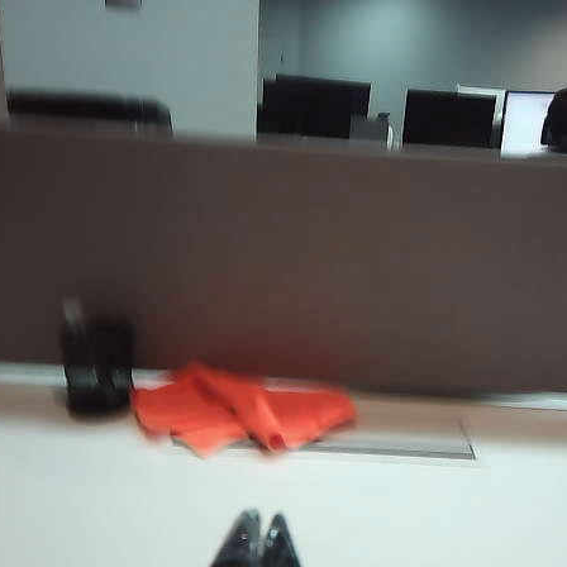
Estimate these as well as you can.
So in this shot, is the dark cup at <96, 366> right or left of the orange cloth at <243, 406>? left
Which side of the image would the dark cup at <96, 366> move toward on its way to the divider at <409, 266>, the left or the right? right
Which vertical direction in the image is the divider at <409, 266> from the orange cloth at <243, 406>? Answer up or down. up
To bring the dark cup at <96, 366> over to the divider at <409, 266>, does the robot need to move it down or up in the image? up
